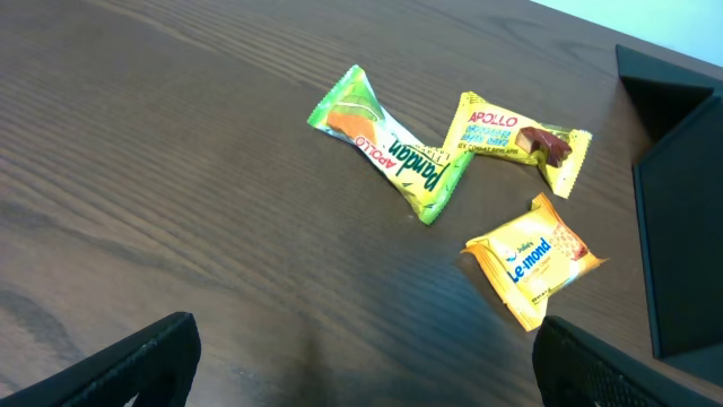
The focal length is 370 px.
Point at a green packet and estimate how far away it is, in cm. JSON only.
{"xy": [423, 169], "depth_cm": 24.0}
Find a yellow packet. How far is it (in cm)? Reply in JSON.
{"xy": [533, 256], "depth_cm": 21.8}
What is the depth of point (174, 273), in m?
0.20
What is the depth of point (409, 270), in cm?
22.9
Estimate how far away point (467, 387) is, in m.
0.19
